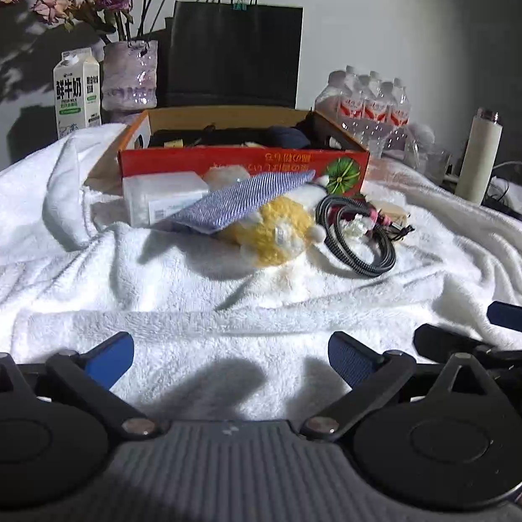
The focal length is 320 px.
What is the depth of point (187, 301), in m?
0.23
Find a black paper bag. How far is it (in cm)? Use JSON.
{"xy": [235, 56], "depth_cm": 51.0}
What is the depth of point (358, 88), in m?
0.61
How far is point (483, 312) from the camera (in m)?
0.21
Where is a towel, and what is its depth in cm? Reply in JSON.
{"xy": [25, 279], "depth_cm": 22.0}
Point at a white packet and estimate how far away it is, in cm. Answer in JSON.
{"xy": [164, 197], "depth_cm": 29.5}
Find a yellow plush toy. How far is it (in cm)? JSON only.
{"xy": [273, 233], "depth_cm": 21.1}
